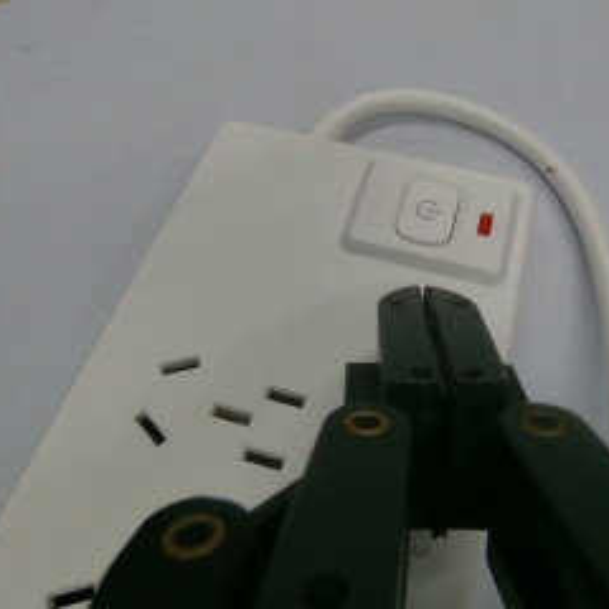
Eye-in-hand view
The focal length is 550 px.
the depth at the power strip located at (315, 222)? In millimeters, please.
It's about 133 mm away.
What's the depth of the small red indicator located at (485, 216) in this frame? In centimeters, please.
Maybe 13.2 cm.
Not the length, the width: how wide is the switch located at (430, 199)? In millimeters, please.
I'd say 13 mm.
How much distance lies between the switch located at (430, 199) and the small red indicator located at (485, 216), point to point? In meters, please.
Estimated: 0.014 m.
